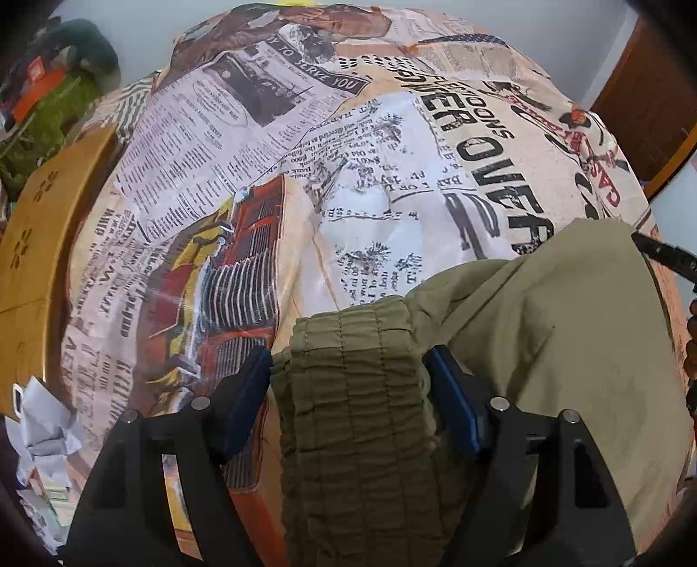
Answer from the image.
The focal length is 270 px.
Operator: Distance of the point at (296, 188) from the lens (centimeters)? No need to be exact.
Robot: 22 cm
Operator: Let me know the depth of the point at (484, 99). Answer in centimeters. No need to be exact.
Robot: 22 cm
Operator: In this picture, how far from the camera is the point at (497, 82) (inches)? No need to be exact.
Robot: 12 in
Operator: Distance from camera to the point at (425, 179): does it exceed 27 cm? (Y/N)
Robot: N
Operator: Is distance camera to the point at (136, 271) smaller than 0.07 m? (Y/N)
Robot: N
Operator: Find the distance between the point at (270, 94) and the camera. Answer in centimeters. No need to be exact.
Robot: 27 cm
